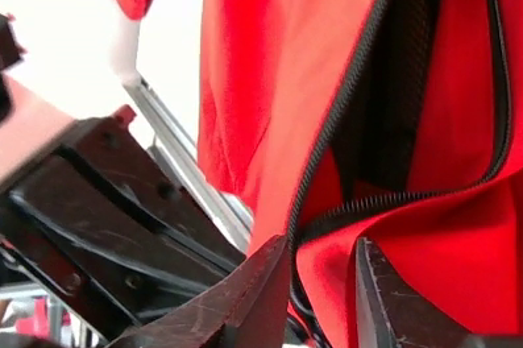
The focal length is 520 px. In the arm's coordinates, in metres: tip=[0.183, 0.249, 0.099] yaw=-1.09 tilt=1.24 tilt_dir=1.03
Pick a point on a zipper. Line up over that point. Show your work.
Zipper: at (353, 211)
Going straight down, the gripper lands at: (334, 247)
Offset right in the picture ≈ -0.002 m
Offset up in the picture ≈ 0.010 m
Picture right, in the arm's axes = (cos(yaw), sin(yaw)) = (cos(-1.09), sin(-1.09)) = (0.462, -0.887)
Picture up, in the arm's axes = (-sin(yaw), cos(yaw)) = (0.887, 0.462)
Move = offset right * picture right + offset up * picture up = -0.002 * (0.462, -0.887) + 0.010 * (0.887, 0.462) = (0.008, 0.006) m
Target = tip + move = (0.183, 0.249) + (0.008, 0.006) = (0.191, 0.255) m
Length of the move = sqrt(0.008^2 + 0.006^2) = 0.010 m
Lined up before moving (within 0.02 m)? 0.010 < 0.02, so yes
